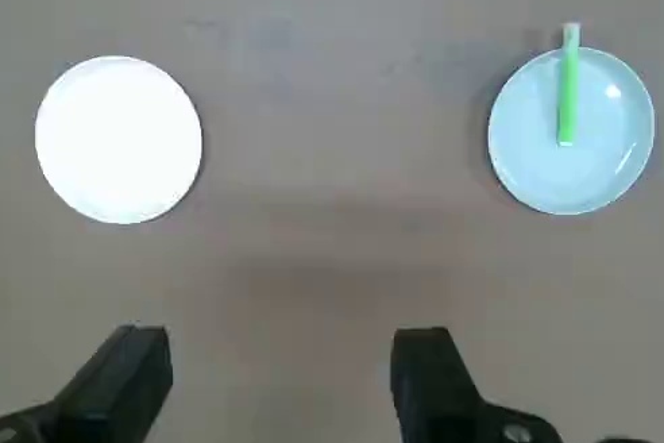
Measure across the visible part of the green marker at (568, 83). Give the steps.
Physical size: about 13.2 cm
Opposite edges: (566, 145), (571, 24)
Apparent size = sqrt((571 - 566)^2 + (145 - 24)^2) = 121 px
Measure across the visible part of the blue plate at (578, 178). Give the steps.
Physical size: about 18.6 cm
Opposite edges: (489, 131), (653, 131)
Apparent size = 653 - 489 = 164 px
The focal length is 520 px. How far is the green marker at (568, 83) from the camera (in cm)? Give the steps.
Depth = focal length * physical size / apparent size = 520 * 13.2 / 121 = 56.7 cm
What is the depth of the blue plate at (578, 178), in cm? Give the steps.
Depth = focal length * physical size / apparent size = 520 * 18.6 / 164 = 59.0 cm
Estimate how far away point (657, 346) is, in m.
0.62
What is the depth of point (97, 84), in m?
0.57
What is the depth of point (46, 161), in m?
0.58
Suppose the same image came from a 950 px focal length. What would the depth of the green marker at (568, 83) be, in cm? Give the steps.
Depth = focal length * physical size / apparent size = 950 * 13.2 / 121 = 103.6 cm
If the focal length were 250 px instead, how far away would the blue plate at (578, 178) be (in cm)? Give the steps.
Depth = focal length * physical size / apparent size = 250 * 18.6 / 164 = 28.4 cm
